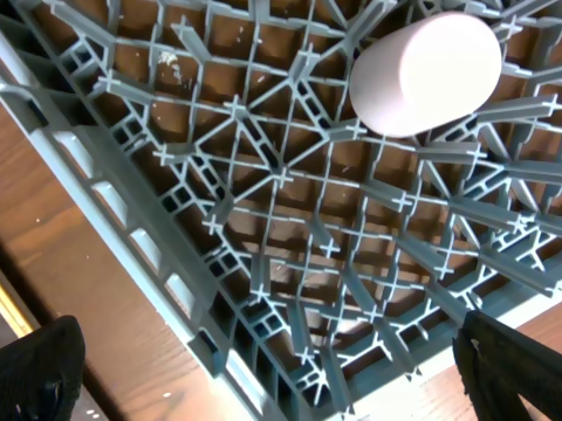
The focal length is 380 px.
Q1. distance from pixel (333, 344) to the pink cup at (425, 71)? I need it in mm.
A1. My estimate is 248 millimeters.

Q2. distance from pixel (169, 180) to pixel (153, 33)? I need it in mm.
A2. My estimate is 114 millimeters.

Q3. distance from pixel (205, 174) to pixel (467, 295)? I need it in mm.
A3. My estimate is 251 millimeters.

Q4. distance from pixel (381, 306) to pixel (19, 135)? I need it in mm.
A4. My estimate is 346 millimeters.

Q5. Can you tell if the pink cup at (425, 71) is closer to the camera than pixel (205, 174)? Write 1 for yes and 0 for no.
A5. 1

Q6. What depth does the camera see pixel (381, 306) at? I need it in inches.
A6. I'd say 13.4 inches.

